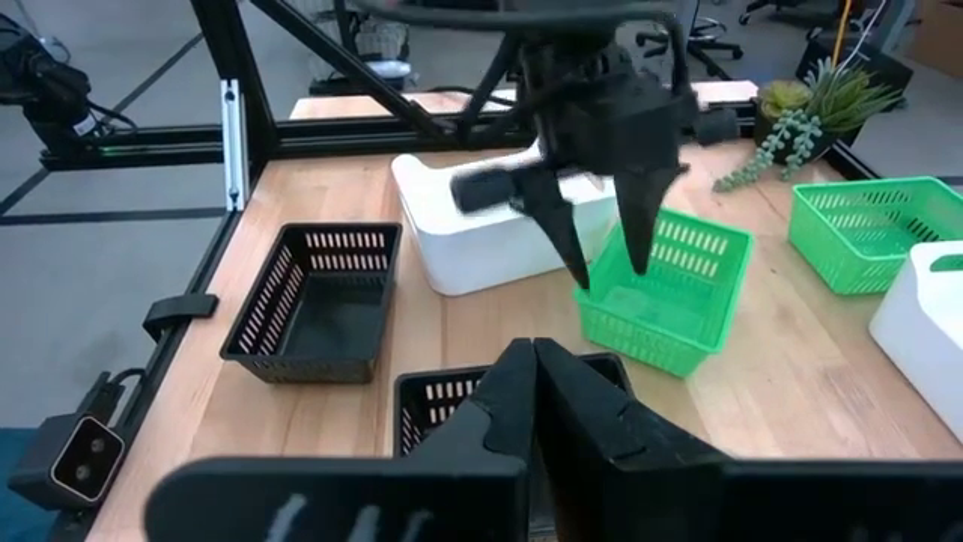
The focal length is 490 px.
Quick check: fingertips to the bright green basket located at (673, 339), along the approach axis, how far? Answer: Approx. 217 millimetres
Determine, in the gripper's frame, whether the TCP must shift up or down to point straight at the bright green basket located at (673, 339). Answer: Down
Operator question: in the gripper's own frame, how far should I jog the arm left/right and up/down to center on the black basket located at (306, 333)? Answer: 167 millimetres to the left, then 142 millimetres down
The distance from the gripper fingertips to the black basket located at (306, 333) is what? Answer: Approx. 357 millimetres
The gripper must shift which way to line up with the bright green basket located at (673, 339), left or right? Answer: Right
